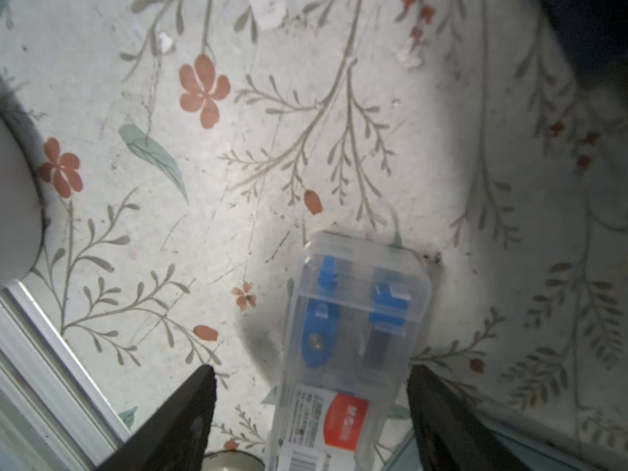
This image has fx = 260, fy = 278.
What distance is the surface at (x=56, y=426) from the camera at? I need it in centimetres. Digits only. 14.8
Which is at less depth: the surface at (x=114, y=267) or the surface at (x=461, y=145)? surface at (x=461, y=145)
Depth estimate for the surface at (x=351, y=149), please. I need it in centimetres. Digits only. 8.4
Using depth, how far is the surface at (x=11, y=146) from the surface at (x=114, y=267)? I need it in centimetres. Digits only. 5.1
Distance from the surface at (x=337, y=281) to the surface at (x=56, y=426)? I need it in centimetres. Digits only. 18.3
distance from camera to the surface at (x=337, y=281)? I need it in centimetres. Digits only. 8.4
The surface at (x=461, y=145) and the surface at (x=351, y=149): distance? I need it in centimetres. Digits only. 3.3
